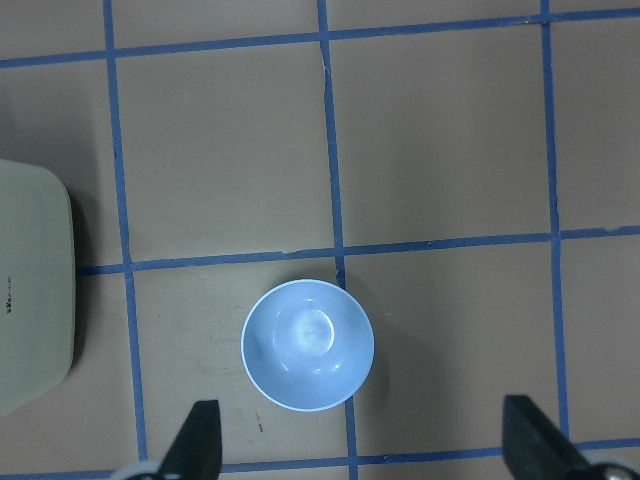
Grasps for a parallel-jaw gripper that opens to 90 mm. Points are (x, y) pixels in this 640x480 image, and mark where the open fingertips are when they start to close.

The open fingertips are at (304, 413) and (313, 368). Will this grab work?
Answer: Yes

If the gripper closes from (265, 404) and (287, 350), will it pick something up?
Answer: Yes

